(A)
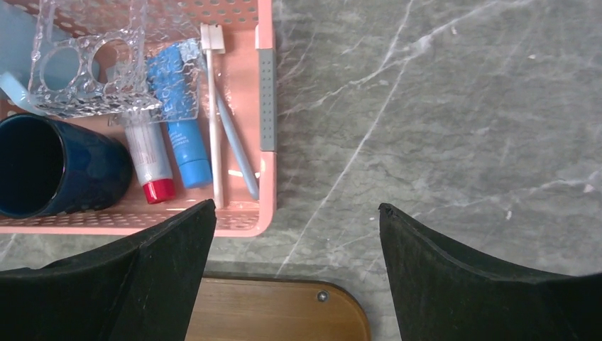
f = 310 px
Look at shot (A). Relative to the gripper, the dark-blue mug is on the left.
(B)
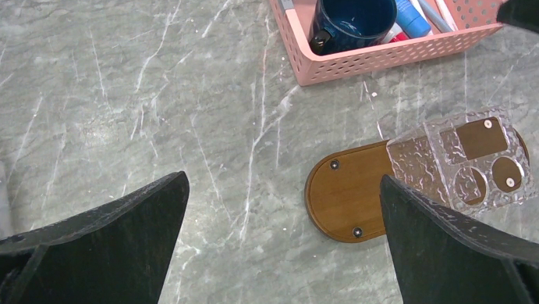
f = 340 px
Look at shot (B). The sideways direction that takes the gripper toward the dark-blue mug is right.
